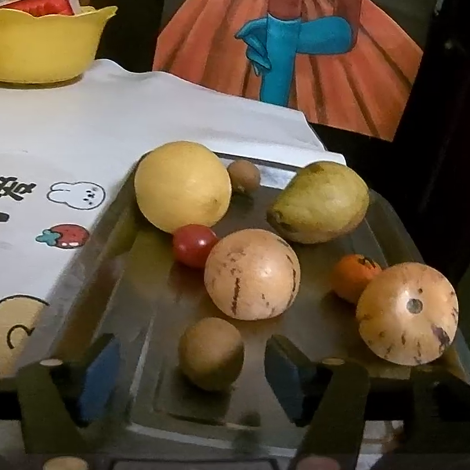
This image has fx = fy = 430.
Relative to the camera, the small brown fruit at (210, 353) sits at a depth of 16.2 cm.
The small brown fruit at (210, 353) is approximately 2.6 cm in width.
